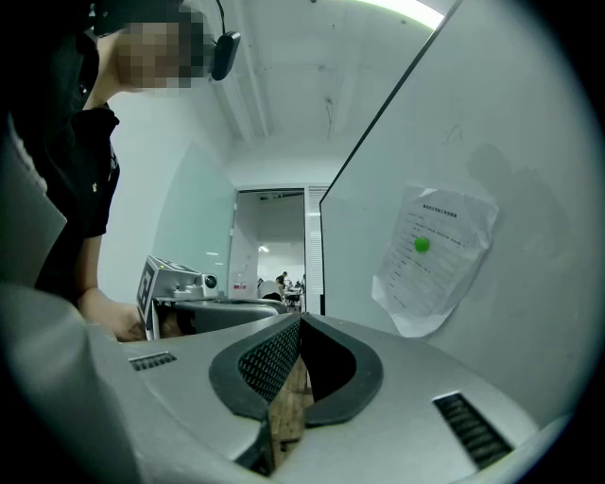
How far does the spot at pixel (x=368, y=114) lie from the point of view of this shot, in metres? approximately 1.719 metres
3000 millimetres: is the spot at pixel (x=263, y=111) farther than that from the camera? nope
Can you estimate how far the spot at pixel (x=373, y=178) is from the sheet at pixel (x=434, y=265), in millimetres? approximately 298 millimetres
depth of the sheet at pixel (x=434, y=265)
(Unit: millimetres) approximately 203 millimetres
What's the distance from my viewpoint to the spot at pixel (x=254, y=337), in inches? approximately 2.6 inches
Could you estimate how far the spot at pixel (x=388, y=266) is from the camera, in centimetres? approximately 31.9 centimetres
